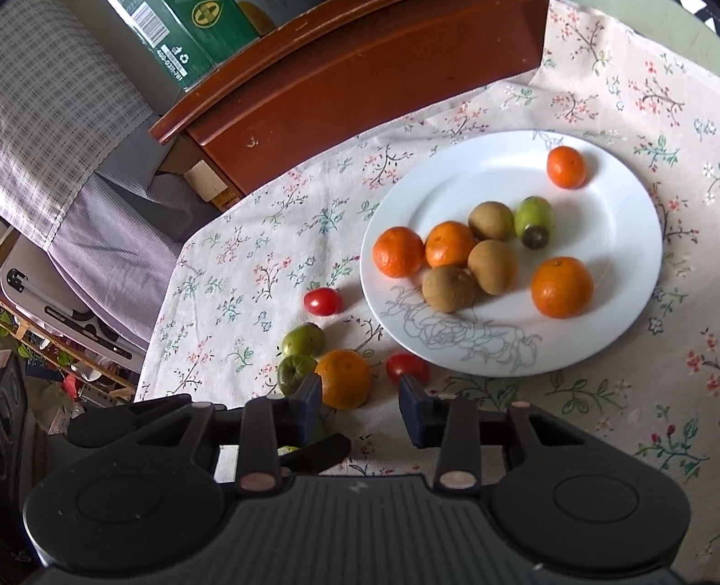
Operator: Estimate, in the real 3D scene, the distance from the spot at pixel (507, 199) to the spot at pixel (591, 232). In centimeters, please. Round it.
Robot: ~7cm
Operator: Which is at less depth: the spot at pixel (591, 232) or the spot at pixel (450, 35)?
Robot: The spot at pixel (591, 232)
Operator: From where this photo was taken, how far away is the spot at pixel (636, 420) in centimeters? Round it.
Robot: ~11cm
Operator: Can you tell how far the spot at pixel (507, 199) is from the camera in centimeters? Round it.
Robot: ~22cm
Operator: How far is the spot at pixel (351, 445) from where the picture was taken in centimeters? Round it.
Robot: ~18cm
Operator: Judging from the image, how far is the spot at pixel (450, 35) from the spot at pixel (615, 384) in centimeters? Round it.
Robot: ~33cm
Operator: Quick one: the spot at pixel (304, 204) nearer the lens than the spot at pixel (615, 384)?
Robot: No
